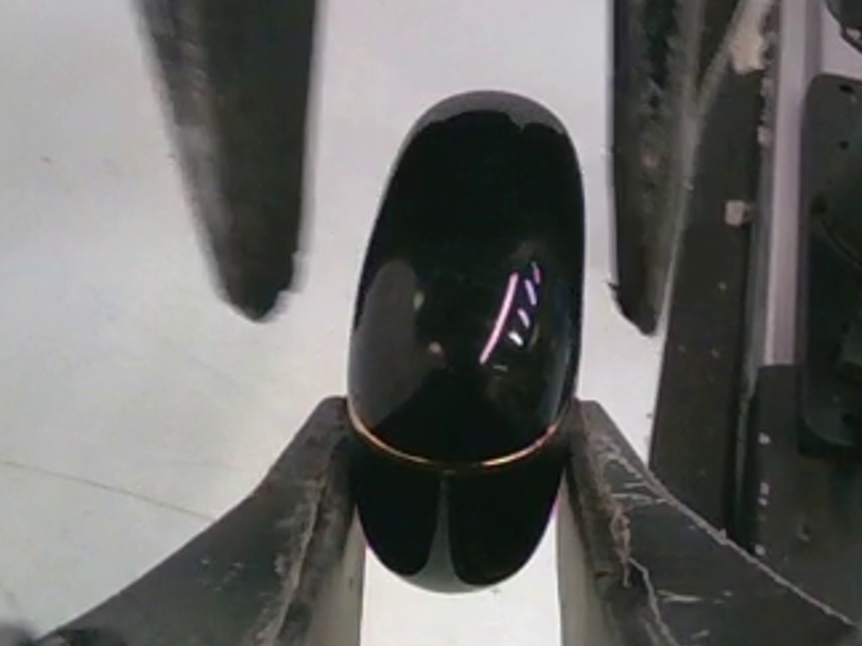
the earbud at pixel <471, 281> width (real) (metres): 0.022
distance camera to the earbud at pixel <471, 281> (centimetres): 11.2
